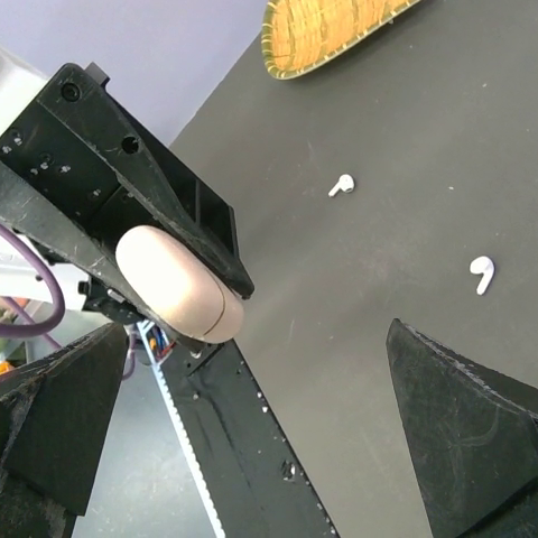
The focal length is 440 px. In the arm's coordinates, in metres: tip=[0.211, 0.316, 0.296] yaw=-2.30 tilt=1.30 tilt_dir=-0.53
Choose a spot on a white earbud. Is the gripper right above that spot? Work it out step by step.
White earbud: at (483, 266)
Where the gripper would land: (453, 397)
Gap right in the image: about 0.042 m
Gap up in the image: about 0.105 m
Image right, in the arm's axes = (cos(yaw), sin(yaw)) = (cos(-2.30), sin(-2.30)) = (-0.666, -0.746)
Image up, in the arm's axes = (-sin(yaw), cos(yaw)) = (0.746, -0.666)
Move = gap right * image right + gap up * image up = 0.042 * (-0.666, -0.746) + 0.105 * (0.746, -0.666) = (0.050, -0.101) m
Goal = tip + move = (0.211, 0.316) + (0.050, -0.101) = (0.261, 0.215) m
Length of the move = sqrt(0.050^2 + (-0.101)^2) = 0.113 m
Lined up (within 0.02 m)? 0.113 >= 0.02, so no
